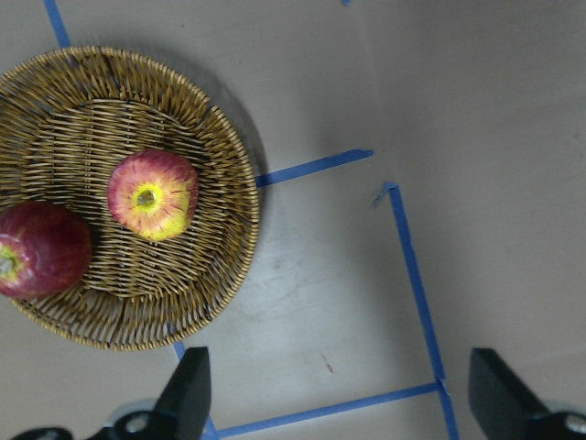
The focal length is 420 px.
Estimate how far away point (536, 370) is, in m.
0.400
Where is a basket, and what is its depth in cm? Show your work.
Pixel: (82, 107)
Edges: (129, 52), (129, 349)
Size in pixels = 349 - 52 = 297 px
True size: about 24.3 cm
Depth = focal length * true size / size in pixels = 420 * 24.3 / 297 = 34.4 cm
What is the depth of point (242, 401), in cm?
41.8
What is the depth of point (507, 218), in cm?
36.9
